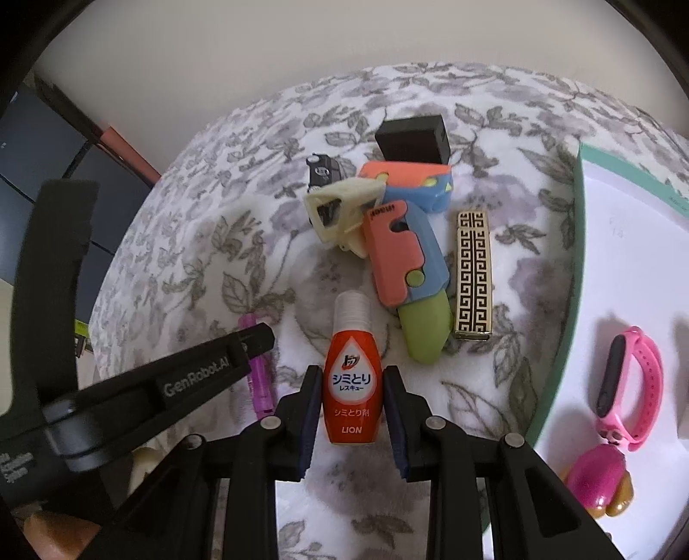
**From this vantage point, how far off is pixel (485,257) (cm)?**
Depth: 13.5cm.

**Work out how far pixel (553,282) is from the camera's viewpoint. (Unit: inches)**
Approximately 4.9in.

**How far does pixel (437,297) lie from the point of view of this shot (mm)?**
139mm.

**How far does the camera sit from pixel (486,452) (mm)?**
Close to 67mm.

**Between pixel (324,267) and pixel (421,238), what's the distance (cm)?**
The distance is about 7.5cm.

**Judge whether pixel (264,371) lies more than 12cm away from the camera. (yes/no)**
yes

